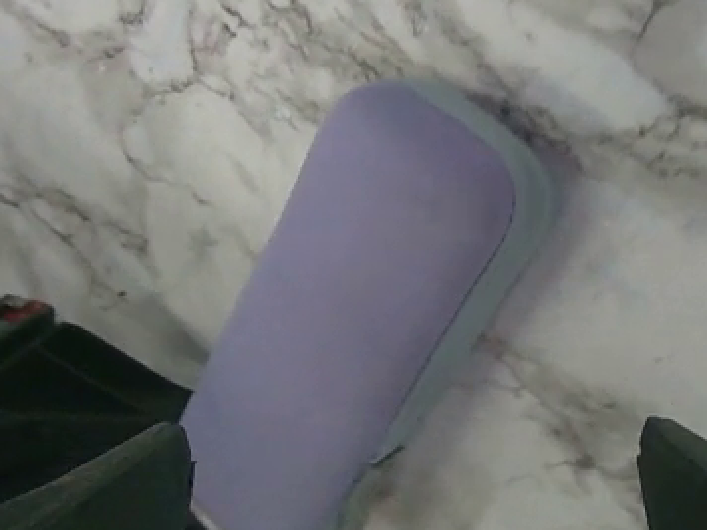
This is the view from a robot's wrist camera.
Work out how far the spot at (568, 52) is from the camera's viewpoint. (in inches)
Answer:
Roughly 9.2 in from the viewpoint.
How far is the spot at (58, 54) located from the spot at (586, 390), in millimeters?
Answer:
277 mm or so.
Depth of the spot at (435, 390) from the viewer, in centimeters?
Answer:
25.7 cm.
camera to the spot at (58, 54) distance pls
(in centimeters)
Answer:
Estimated at 37.5 cm.
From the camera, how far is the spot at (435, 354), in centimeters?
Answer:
The camera is 23.5 cm from the spot at (435, 354).
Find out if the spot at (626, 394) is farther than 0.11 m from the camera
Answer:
yes
